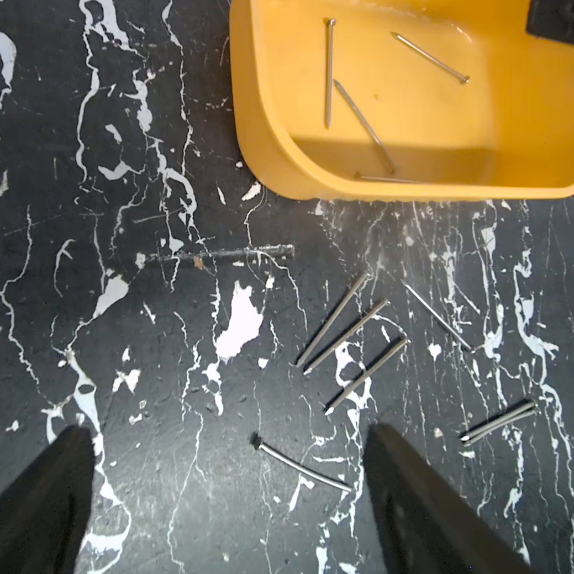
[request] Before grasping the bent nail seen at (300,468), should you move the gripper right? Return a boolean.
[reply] true
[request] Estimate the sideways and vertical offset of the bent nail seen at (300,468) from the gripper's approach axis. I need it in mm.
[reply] right 39 mm, down 117 mm
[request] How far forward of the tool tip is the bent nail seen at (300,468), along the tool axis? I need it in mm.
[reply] ~70 mm
